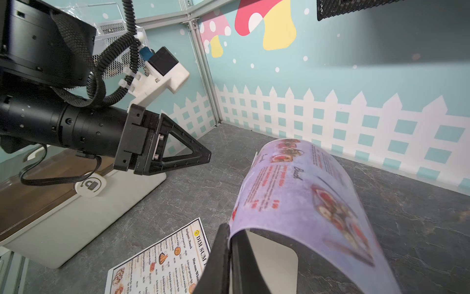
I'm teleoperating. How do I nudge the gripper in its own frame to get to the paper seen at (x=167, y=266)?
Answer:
Left 0.130 metres, down 0.268 metres and forward 0.128 metres.
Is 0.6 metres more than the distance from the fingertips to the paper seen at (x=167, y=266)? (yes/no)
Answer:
Yes.
